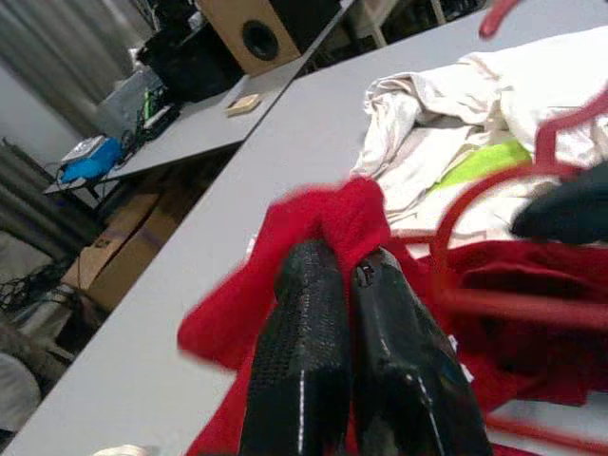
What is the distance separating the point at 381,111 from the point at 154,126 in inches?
40.48

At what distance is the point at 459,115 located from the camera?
43.9 centimetres

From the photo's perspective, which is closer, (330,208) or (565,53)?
(330,208)

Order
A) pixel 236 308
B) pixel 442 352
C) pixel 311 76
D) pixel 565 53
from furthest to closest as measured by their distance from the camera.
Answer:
pixel 311 76
pixel 565 53
pixel 236 308
pixel 442 352

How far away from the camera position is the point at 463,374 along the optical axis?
0.06m

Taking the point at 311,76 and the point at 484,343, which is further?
the point at 311,76

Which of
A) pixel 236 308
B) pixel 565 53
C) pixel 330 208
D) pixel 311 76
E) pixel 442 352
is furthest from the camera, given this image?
pixel 311 76

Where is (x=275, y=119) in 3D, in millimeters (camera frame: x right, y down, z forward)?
(-67, -231, 820)

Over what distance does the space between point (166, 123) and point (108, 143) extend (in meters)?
0.23

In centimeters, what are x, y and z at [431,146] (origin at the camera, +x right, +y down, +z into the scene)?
(14.6, -9.4, 44.8)

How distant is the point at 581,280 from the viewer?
0.23 metres

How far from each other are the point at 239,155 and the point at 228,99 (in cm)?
38.4

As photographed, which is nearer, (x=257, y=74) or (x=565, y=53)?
(x=565, y=53)

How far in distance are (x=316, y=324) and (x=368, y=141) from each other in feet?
1.41

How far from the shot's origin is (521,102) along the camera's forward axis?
1.186 feet

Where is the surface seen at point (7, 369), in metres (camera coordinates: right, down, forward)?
(-0.813, 0.384, 1.040)

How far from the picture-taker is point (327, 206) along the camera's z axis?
87mm

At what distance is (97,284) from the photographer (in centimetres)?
120.1

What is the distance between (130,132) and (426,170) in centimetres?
127.5

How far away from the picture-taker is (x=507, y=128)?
38.3cm

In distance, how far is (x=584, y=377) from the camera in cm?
22.6

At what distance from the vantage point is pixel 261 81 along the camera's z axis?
1.04 meters

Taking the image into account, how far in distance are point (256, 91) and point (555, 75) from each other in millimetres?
769
